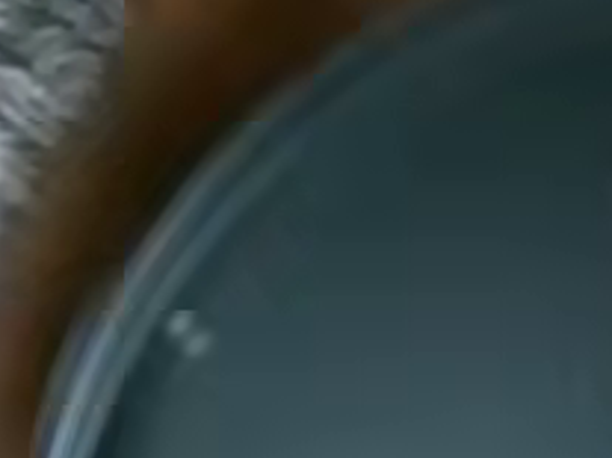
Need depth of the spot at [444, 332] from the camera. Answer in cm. Maybe 23.4 centimeters.
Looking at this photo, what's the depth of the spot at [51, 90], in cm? Roughly 22.5 centimeters.
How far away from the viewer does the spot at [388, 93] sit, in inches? 8.7 inches from the camera.
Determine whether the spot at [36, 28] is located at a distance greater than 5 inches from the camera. yes
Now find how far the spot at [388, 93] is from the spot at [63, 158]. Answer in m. Around 0.073 meters, point to point.
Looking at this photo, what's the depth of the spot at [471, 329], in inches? 9.2 inches.
